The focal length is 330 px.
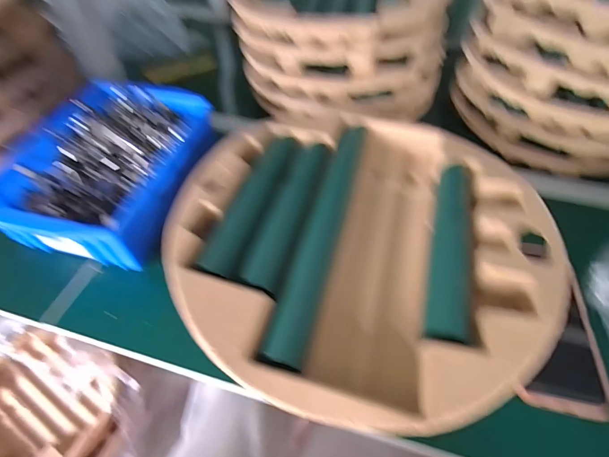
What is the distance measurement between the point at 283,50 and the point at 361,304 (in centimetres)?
34.9

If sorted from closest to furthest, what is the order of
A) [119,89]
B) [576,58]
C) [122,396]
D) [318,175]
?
[318,175] → [576,58] → [119,89] → [122,396]

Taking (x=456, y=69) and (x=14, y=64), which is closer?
(x=14, y=64)

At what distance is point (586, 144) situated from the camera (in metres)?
0.437

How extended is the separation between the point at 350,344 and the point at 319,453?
2.588ft

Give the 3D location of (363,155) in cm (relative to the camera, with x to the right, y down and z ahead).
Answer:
(6.6, -8.2, 37.3)

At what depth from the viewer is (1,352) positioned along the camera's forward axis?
2.493 ft

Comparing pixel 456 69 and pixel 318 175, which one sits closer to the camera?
pixel 318 175

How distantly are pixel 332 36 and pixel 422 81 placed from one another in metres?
0.171

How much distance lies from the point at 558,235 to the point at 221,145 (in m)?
0.309

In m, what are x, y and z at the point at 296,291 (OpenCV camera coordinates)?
(-0.006, 0.048, 0.254)

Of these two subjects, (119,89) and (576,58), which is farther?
(119,89)

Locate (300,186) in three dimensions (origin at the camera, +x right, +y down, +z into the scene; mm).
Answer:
(-3, -41, 322)

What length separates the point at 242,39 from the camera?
1.610 ft

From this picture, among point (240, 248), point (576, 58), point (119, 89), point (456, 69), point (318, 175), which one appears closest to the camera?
point (240, 248)

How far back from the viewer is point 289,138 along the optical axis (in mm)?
367

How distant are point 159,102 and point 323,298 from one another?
37.3 cm

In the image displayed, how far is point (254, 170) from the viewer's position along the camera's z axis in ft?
1.067

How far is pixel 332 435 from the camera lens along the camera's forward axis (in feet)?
2.881

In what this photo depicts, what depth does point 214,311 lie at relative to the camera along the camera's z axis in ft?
0.760

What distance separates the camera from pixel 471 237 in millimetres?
274

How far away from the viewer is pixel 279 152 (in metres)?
0.347

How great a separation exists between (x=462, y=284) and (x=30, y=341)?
0.954 metres
